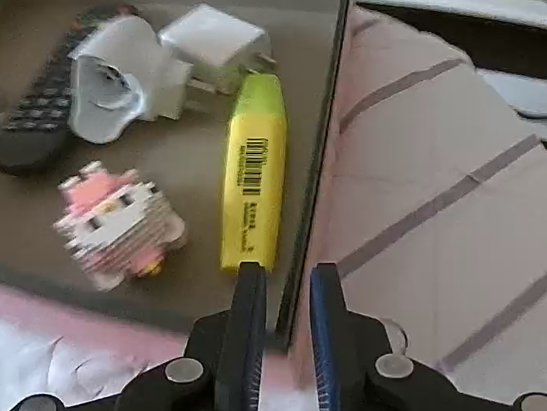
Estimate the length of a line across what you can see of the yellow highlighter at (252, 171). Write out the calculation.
Physical size ≈ 2.5 cm
Opposite edges: (224, 170), (283, 174)
Size in pixels = √((283 − 224)² + (174 − 170)²) = 59 px
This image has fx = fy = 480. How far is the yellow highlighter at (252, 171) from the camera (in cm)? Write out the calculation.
Depth = focal length × physical size ÷ size in pixels = 480 × 2.5 ÷ 59 = 20.3 cm
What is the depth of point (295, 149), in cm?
22.6
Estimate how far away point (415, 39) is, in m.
0.284
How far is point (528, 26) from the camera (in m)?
0.828
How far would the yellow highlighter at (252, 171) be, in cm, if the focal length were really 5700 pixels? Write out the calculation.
Depth = focal length × physical size ÷ size in pixels = 5700 × 2.5 ÷ 59 = 241.5 cm
